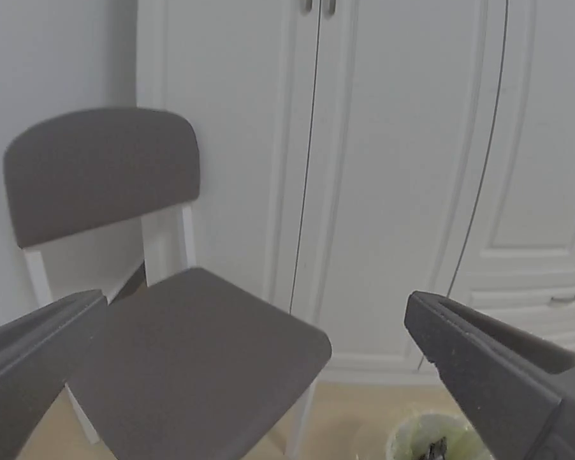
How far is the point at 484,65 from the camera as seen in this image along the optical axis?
566 mm

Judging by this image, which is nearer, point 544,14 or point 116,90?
point 544,14

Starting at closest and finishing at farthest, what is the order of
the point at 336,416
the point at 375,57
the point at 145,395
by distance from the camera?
the point at 145,395
the point at 375,57
the point at 336,416

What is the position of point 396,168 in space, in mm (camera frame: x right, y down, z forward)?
(234, -123, 683)

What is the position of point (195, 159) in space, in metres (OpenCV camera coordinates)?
(-0.194, -0.144, 0.666)

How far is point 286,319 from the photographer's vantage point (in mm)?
645

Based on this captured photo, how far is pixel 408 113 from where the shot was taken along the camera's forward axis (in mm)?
625

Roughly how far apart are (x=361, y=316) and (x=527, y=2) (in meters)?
0.83

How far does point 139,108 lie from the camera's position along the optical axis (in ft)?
1.77

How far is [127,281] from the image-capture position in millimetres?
1104

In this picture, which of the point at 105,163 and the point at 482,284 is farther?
the point at 482,284

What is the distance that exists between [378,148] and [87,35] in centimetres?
77.3

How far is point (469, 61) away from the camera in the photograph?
22.25 inches

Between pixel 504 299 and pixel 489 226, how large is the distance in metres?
0.25

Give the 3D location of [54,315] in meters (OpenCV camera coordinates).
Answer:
(-0.059, 0.025, 0.075)

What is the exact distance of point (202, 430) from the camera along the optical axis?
1.418ft

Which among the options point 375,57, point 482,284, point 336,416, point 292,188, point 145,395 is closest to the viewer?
point 145,395

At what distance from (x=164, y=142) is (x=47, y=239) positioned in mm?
275

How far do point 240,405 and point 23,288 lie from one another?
1.857 ft

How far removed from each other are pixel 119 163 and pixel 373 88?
1.651 ft

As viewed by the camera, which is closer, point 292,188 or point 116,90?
point 292,188

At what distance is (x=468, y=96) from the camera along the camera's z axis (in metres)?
0.60

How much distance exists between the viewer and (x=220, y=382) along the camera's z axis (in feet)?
1.67
